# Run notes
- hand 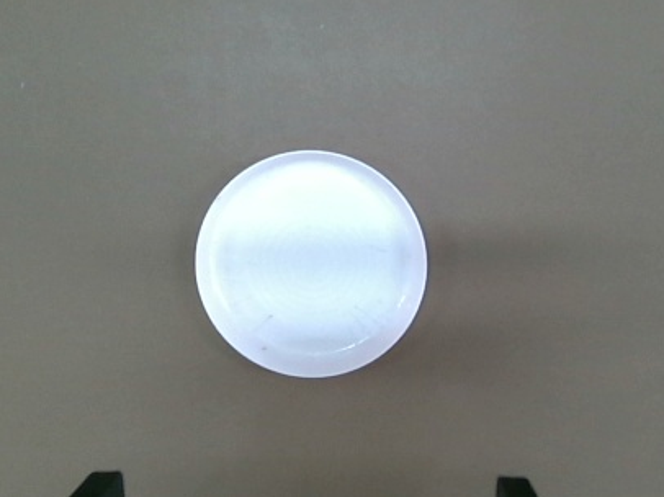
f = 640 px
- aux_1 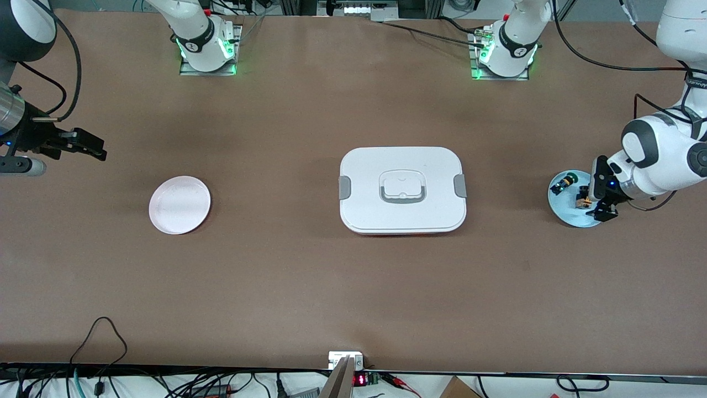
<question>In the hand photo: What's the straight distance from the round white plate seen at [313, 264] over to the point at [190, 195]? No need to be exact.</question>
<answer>roughly 4 inches</answer>
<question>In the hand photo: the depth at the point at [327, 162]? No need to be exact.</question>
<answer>roughly 20 inches</answer>
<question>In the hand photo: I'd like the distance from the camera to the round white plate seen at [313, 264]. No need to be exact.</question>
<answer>roughly 20 inches</answer>
